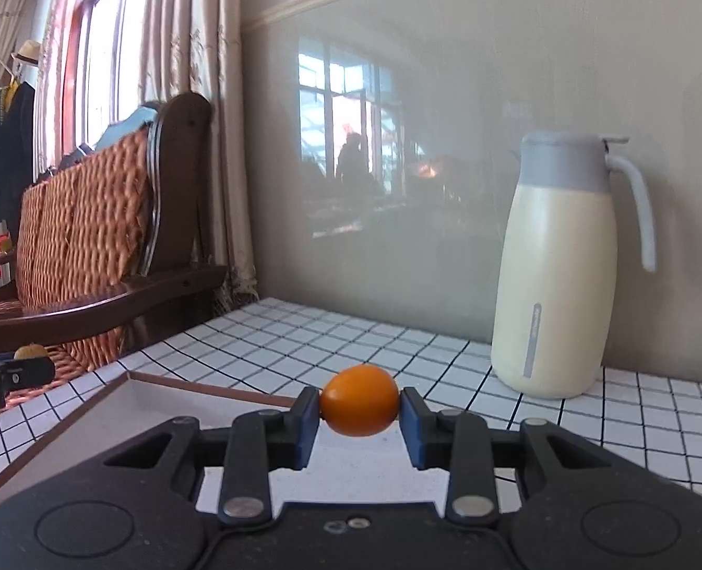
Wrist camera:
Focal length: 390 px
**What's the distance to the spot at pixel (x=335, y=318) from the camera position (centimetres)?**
61.4

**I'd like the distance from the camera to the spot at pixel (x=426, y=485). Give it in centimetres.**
26.4

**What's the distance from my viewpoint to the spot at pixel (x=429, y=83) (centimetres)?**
49.8

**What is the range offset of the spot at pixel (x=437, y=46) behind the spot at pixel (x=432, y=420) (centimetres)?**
37.3

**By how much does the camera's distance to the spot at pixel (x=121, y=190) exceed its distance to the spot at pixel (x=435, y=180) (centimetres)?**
13.3

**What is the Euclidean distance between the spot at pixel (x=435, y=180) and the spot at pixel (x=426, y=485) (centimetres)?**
40.7

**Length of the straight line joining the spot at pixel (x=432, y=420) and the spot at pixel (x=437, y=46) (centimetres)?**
54.2

